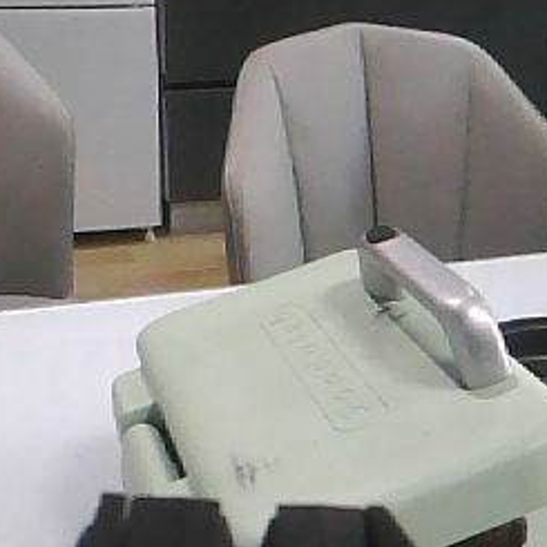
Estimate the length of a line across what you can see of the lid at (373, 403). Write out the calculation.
Real size: about 16.8 cm
Edges: (173, 486), (503, 350)
Size in the image = sqrt((503 - 173)^2 + (486 - 350)^2) = 357 px
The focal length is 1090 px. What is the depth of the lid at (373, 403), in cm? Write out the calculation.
Depth = focal length * real size / size in the image = 1090 * 16.8 / 357 = 51.3 cm
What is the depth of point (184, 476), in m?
0.546
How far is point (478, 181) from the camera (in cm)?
150.7
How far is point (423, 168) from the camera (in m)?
1.522
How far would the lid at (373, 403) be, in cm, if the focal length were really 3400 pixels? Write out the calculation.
Depth = focal length * real size / size in the image = 3400 * 16.8 / 357 = 160.0 cm
